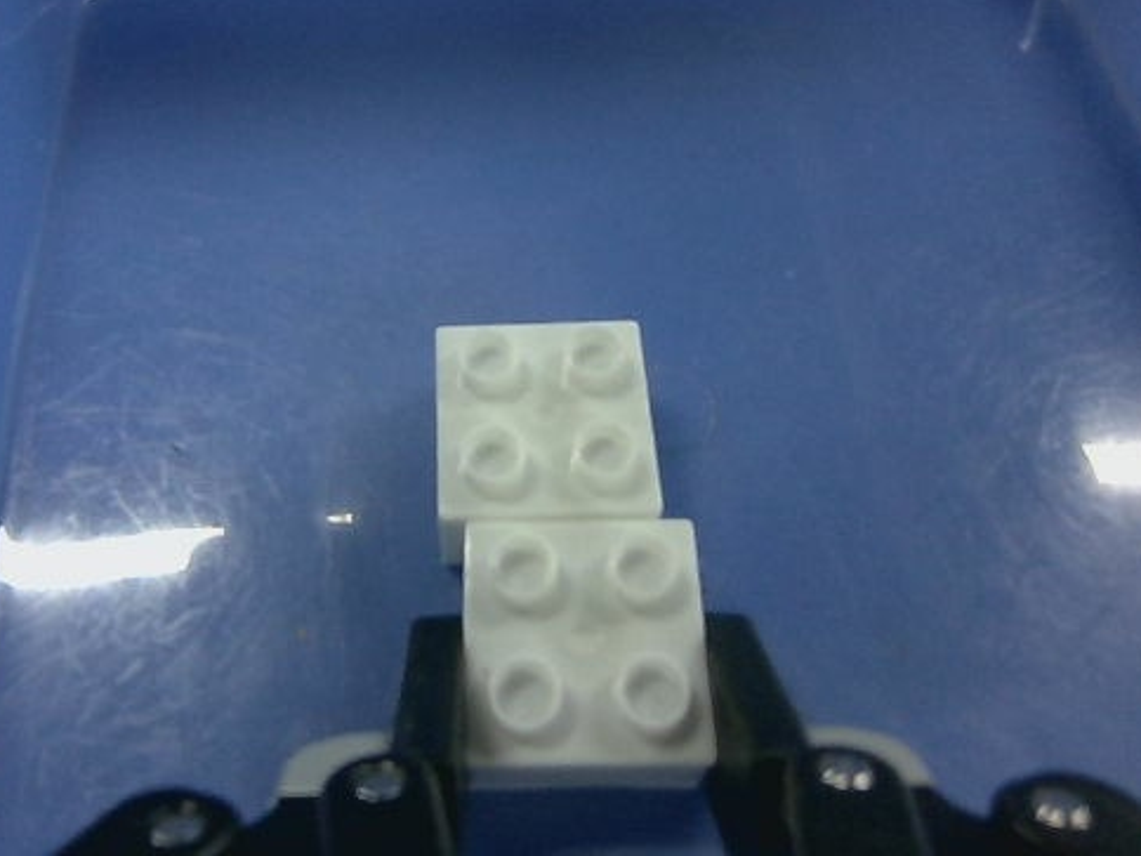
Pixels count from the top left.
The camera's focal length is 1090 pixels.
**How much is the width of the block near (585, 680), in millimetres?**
31

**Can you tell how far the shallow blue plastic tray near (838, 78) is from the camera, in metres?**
0.230

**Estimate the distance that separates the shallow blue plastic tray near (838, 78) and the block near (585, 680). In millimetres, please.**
143

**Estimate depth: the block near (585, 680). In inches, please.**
5.5

